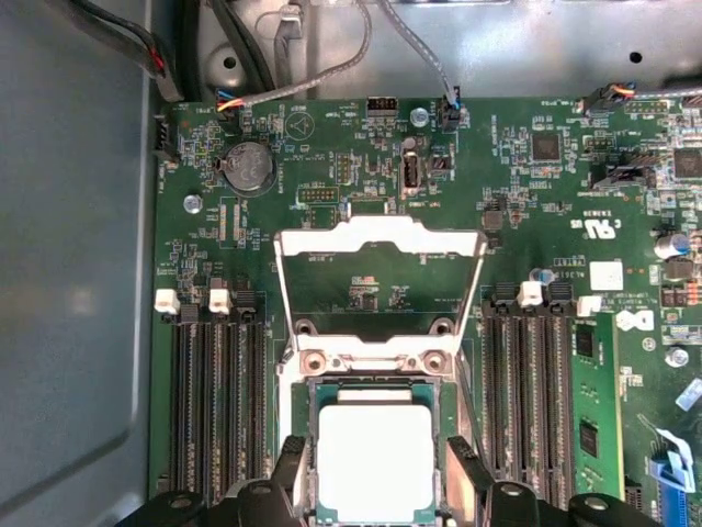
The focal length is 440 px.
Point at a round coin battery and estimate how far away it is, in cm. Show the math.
Position in the image: (247, 166)
Endpoints: (231, 146), (269, 189)
Apparent size = sqrt((269 - 231)^2 + (189 - 146)^2) = 57 px
Real size ≈ 2.3 cm
Depth = focal length * real size / apparent size = 440 * 2.3 / 57 = 17.8 cm
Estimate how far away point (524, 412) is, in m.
0.17
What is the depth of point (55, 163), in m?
0.13
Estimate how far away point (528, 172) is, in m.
0.18
